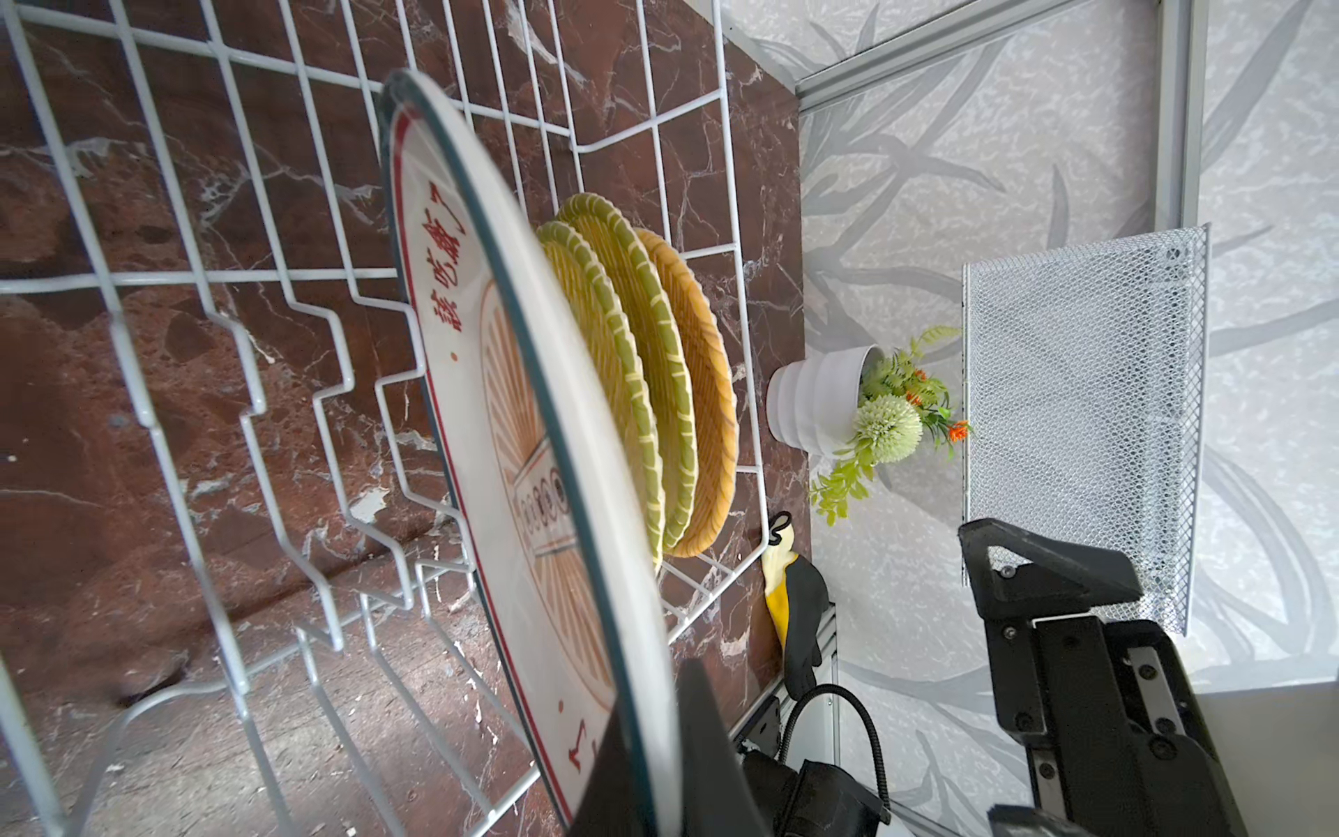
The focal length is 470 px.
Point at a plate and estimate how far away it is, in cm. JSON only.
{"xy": [593, 298], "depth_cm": 17.9}
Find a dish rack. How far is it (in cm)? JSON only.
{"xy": [420, 570], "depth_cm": 26.5}
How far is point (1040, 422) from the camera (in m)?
0.567
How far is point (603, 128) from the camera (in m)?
0.368
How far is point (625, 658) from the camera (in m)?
0.057
